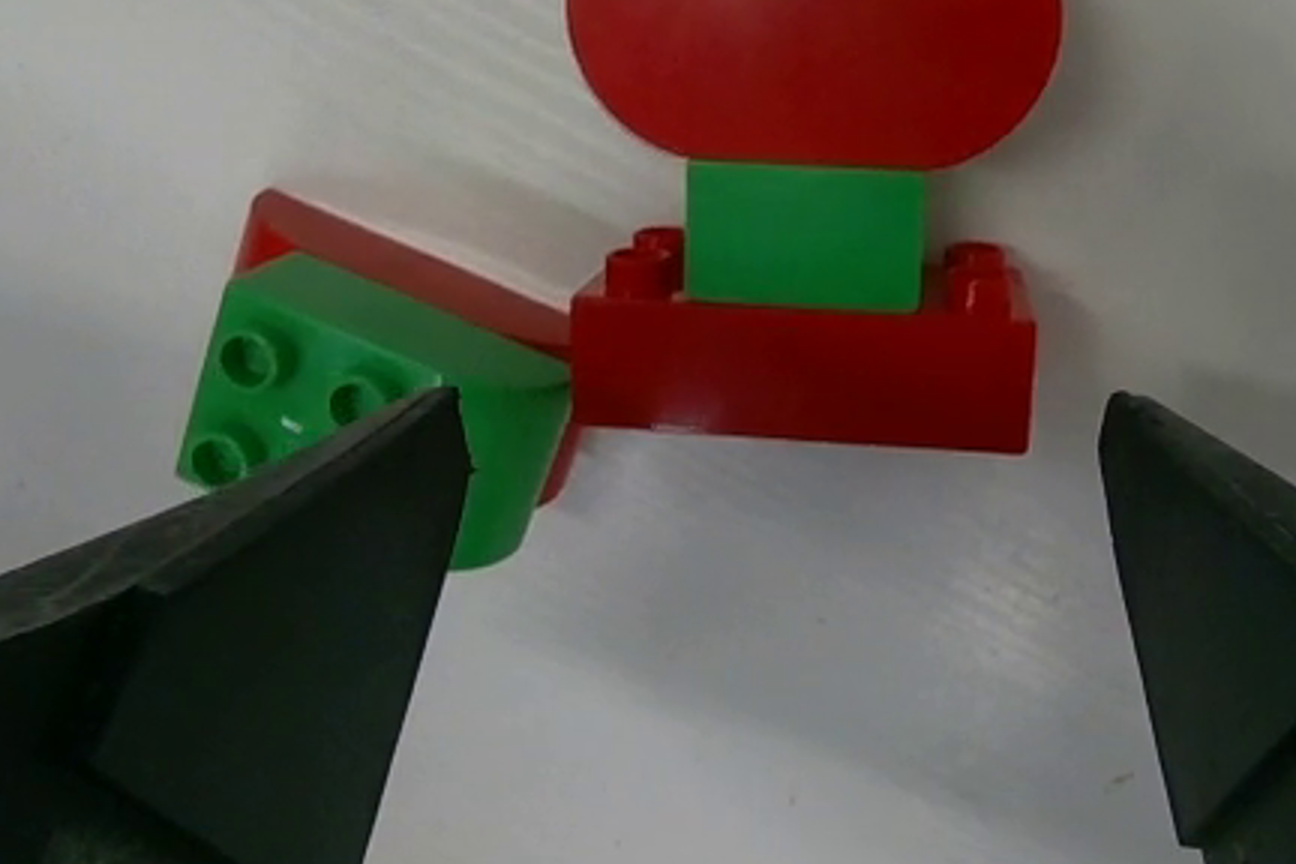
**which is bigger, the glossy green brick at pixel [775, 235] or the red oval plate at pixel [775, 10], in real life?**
The red oval plate.

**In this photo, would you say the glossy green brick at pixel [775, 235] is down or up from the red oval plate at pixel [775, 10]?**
Down.

